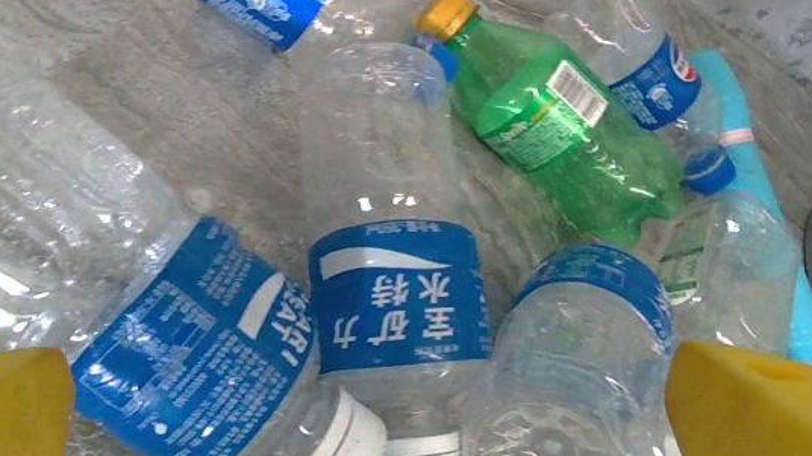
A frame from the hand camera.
**Which horizontal direction in the image must a gripper holding the green bottle at (526, 94) go to deliver it to the teal tube, right or left?**
right

**Which side, right or left, should the arm veer to avoid clipping the teal tube?**
left

**If the items were numbered upward starting from the bottom of the picture, which of the green bottle at (526, 94) or the yellow cap at (449, 11) gets the smaller number?**
the green bottle

**Starting a slow downward pan at the top of the picture, which would a viewer see before the other: the green bottle at (526, 94) or the yellow cap at (449, 11)?**
the yellow cap

